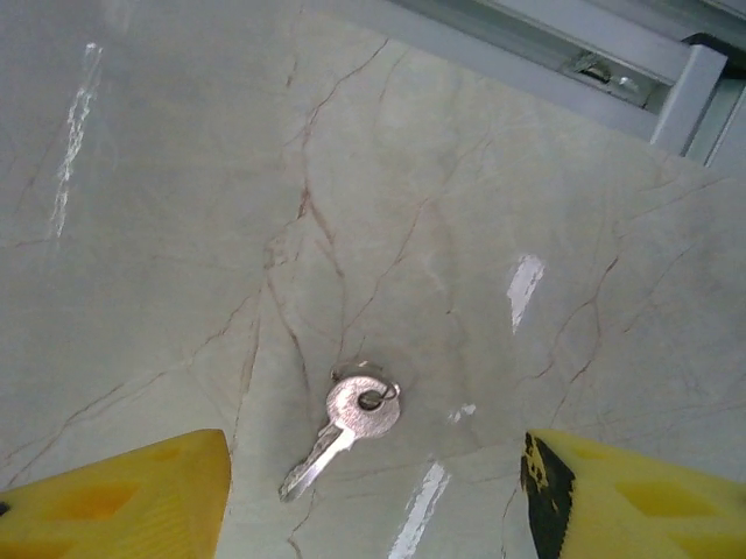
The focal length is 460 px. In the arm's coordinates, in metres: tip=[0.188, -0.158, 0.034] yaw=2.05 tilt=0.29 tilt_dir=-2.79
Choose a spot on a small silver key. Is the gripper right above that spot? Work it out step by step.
Small silver key: pixel (345, 423)
Where the gripper would land: (370, 400)
Offset right in the image ≈ -0.007 m
Offset up in the image ≈ -0.007 m
Image right, in the arm's axes = (cos(yaw), sin(yaw)) = (cos(2.05), sin(2.05)) = (-0.461, 0.887)
Image up, in the arm's axes = (-sin(yaw), cos(yaw)) = (-0.887, -0.461)
Move = offset right · image right + offset up · image up = -0.007 · (-0.461, 0.887) + (-0.007) · (-0.887, -0.461) = (0.009, -0.003) m
Target = tip + move = (0.188, -0.158) + (0.009, -0.003) = (0.197, -0.161) m
Length of the move = √(0.009² + (-0.003)²) = 0.009 m
Lined up (within 0.02 m)? 0.009 < 0.02, so yes
